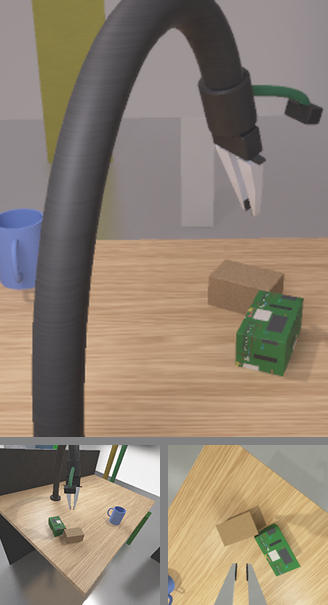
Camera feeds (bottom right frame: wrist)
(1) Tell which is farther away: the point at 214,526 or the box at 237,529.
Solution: The point at 214,526
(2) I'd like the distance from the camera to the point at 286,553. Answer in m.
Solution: 0.250 meters
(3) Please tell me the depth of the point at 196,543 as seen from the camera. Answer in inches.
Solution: 12.8 inches
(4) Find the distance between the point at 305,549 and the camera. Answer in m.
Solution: 0.299 meters
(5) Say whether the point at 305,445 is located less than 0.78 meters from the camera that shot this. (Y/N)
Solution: N
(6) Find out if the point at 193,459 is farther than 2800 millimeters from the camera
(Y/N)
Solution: N
